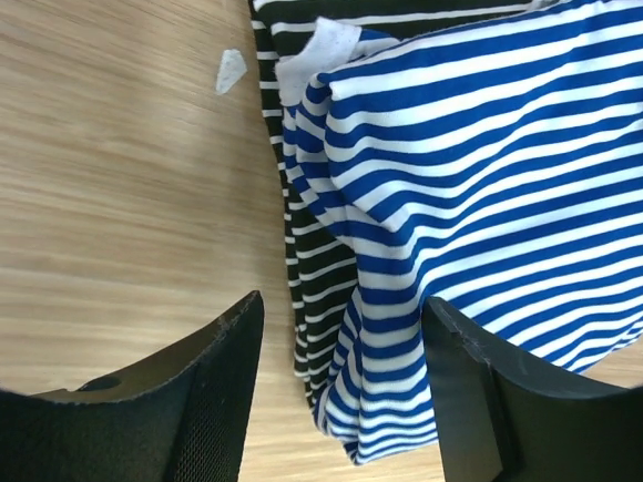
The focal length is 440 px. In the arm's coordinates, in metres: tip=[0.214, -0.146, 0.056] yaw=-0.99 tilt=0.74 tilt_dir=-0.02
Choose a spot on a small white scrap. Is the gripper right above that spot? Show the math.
Small white scrap: at (233, 68)
Where the gripper would land: (346, 306)
Offset right in the image ~ -0.022 m
Offset up in the image ~ 0.079 m
Image right, in the arm's axes = (cos(yaw), sin(yaw)) = (cos(-0.99), sin(-0.99)) = (0.549, -0.836)
Image up, in the arm's axes = (-sin(yaw), cos(yaw)) = (0.836, 0.549)
Move = offset right * image right + offset up * image up = -0.022 * (0.549, -0.836) + 0.079 * (0.836, 0.549) = (0.054, 0.062) m
Goal = tip + move = (0.214, -0.146) + (0.054, 0.062) = (0.268, -0.084) m
Distance to move = sqrt(0.054**2 + 0.062**2) = 0.082 m
Lined up (within 0.02 m)? 0.082 >= 0.02, so no
